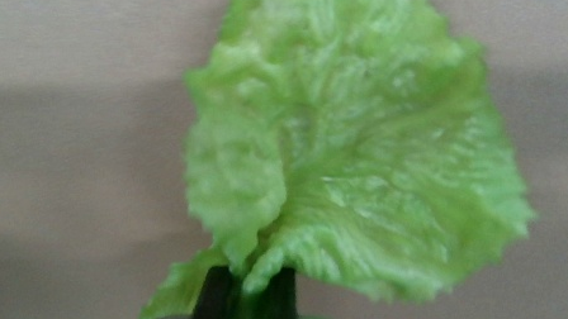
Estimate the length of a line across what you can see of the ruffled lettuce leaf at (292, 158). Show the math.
Physical span ≈ 9.7 cm
Edges: (229, 5), (346, 287)
Span in the image = √((346 - 229)² + (287 - 5)²) = 305 px
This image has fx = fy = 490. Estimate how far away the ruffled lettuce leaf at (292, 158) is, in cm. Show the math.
Depth = focal length · physical span / span in the image = 490 · 9.7 / 305 = 15.6 cm
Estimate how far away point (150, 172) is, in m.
0.18
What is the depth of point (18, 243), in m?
0.19
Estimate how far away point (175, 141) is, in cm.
17.4
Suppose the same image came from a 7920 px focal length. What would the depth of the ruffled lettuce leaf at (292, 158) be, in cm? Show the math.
Depth = focal length · physical span / span in the image = 7920 · 9.7 / 305 = 251.9 cm
